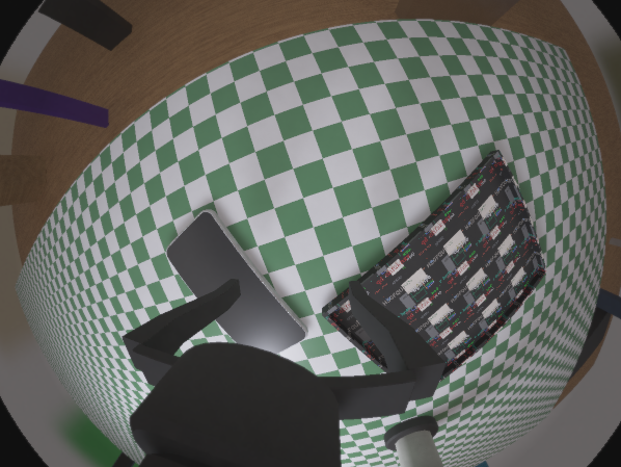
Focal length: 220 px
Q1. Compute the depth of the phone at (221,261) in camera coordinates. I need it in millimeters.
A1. 190 millimetres

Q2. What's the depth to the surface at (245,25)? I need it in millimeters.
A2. 770 millimetres

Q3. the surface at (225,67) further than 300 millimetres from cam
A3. no

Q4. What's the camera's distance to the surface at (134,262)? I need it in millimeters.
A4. 207 millimetres

